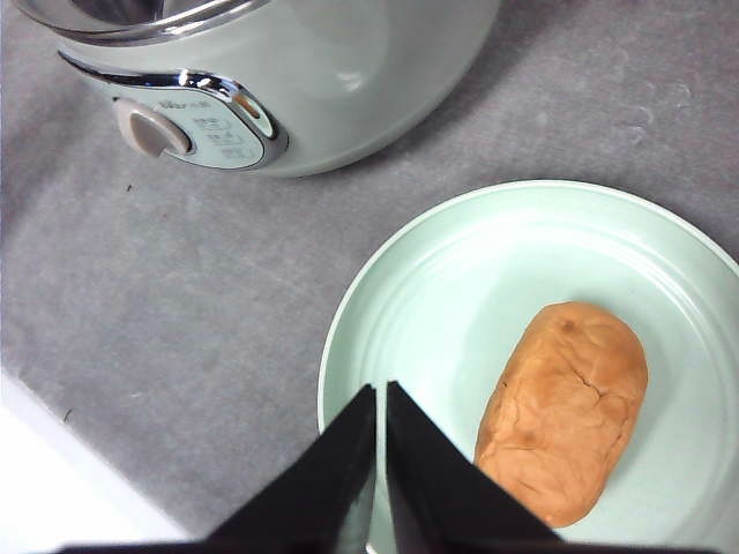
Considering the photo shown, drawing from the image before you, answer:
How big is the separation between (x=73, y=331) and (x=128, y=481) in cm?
11.1

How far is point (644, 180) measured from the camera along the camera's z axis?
0.267 m

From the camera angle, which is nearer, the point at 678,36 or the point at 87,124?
the point at 678,36

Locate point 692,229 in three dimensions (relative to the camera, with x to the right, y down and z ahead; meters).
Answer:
(0.135, -0.020, 0.227)

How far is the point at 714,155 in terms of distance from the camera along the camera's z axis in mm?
260

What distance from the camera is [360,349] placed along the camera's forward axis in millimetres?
272

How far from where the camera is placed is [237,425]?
0.967 feet

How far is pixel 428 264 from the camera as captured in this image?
276mm

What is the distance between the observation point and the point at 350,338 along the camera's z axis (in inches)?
10.61

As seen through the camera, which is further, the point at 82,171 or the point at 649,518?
the point at 82,171

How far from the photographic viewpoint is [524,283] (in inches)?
10.46

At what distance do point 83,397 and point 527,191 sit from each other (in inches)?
11.59

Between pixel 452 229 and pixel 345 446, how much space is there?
0.192 metres

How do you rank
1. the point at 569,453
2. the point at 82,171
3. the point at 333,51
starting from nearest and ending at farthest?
the point at 569,453, the point at 333,51, the point at 82,171

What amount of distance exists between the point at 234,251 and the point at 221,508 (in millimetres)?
149

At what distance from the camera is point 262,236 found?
1.074 ft

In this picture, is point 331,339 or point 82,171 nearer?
point 331,339

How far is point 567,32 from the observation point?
304 mm

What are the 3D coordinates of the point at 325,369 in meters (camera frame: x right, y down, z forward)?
(-0.027, 0.047, 0.259)

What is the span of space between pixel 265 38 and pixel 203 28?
0.023 meters

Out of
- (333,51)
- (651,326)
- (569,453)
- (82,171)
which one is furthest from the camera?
(82,171)

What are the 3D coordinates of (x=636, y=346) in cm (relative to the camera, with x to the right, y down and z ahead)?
(10.2, 2.8, 20.9)

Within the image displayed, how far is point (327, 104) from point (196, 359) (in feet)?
0.560
